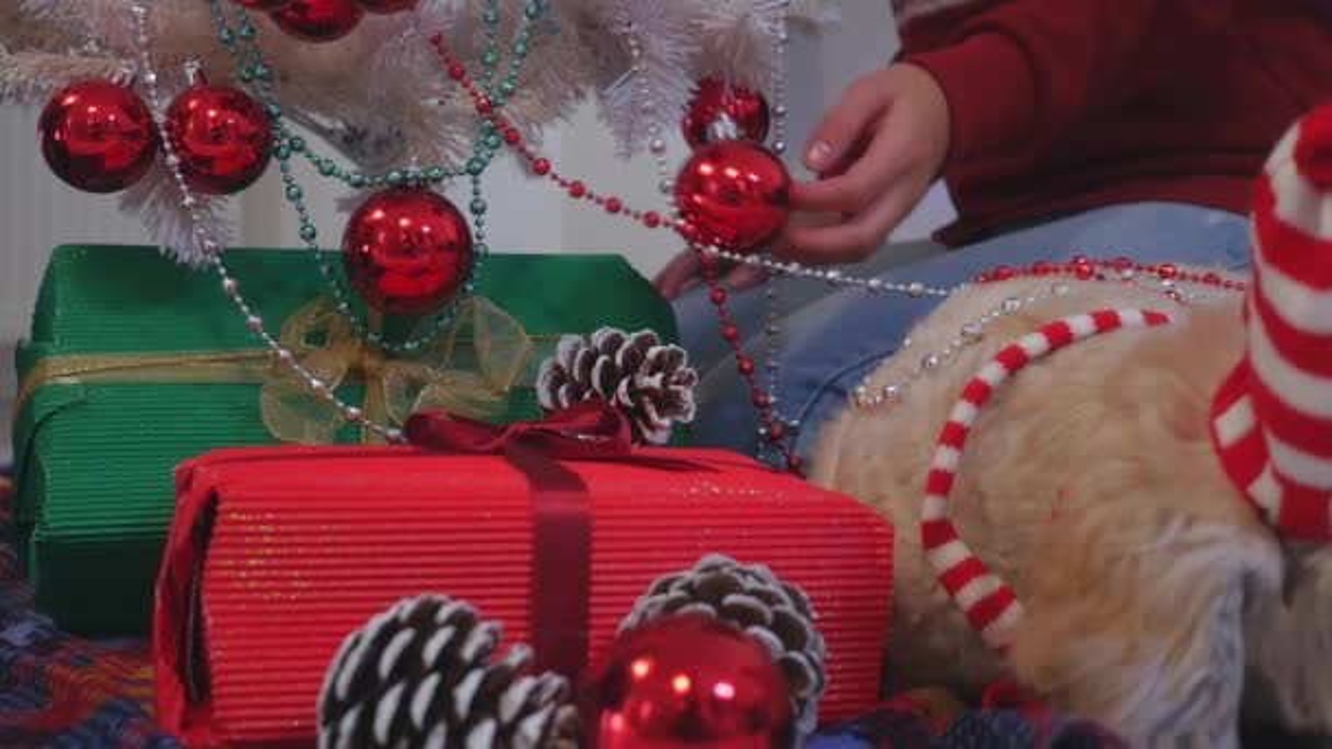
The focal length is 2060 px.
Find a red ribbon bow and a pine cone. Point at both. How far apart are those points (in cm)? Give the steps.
Red ribbon bow: pixel (546, 509), depth ≈ 83.5 cm
Pine cone: pixel (752, 616), depth ≈ 79.2 cm
Difference in the image plane ≈ 9.0 cm
Depth difference = 83.5 - 79.2 = 4.3 cm
Total distance = √(difference in the image plane² + depth difference²) = √(9.0² + 4.3²) = 10.0 cm
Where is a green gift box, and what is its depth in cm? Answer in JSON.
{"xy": [198, 397], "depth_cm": 103.3}
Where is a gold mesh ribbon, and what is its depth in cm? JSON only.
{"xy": [336, 362], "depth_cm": 106.3}
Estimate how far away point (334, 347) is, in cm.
107.4
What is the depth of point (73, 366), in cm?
101.8
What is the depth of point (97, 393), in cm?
101.2
